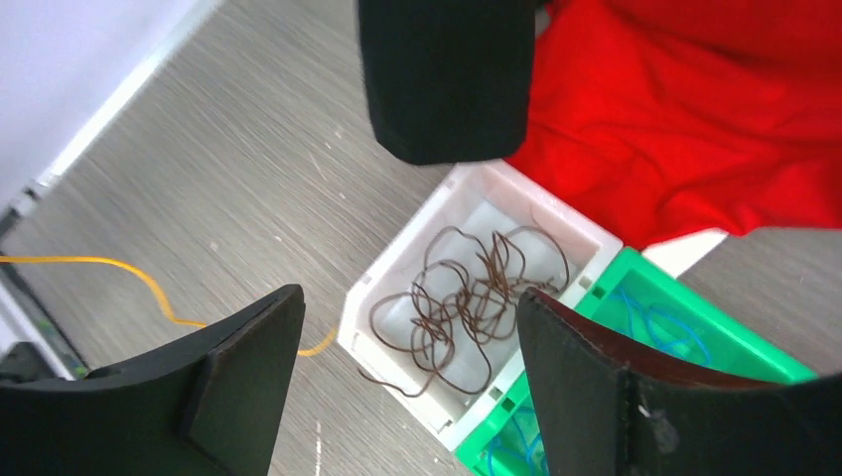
TCP to the white bin at pixel x=500, y=192 along tool axis: 15cm
the white bin at pixel x=500, y=192 left-right relation to gripper: right
